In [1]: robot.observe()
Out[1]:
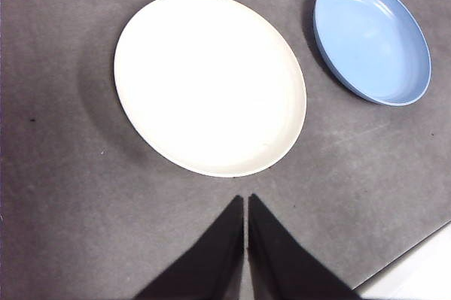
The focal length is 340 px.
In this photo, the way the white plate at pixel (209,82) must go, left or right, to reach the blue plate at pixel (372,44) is right.
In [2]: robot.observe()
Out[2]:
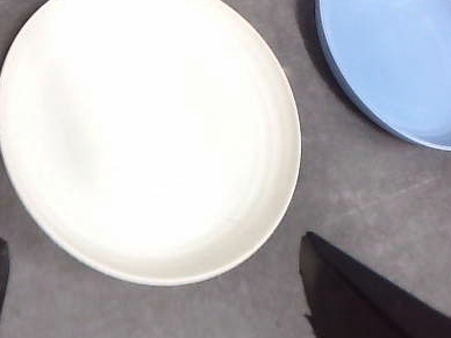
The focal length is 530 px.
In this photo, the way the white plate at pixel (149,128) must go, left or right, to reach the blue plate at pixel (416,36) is right.
